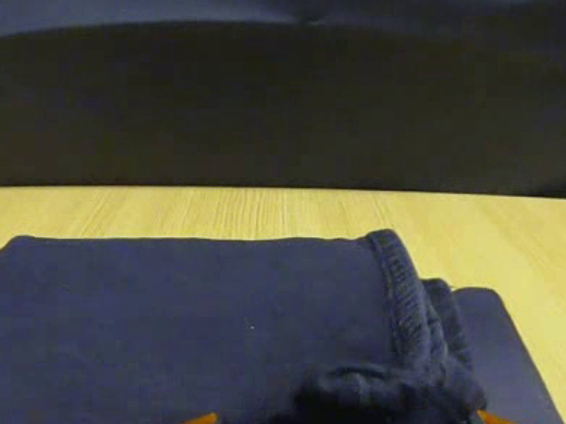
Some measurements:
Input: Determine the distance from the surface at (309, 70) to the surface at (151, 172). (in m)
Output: Roughly 0.182 metres
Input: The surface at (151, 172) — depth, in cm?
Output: Roughly 43.1 centimetres
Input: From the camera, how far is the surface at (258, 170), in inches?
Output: Roughly 17.0 inches
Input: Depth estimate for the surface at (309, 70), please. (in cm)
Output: Roughly 36.9 centimetres
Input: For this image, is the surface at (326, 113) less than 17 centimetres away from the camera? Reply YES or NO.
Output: NO
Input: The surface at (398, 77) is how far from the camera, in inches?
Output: Roughly 14.7 inches
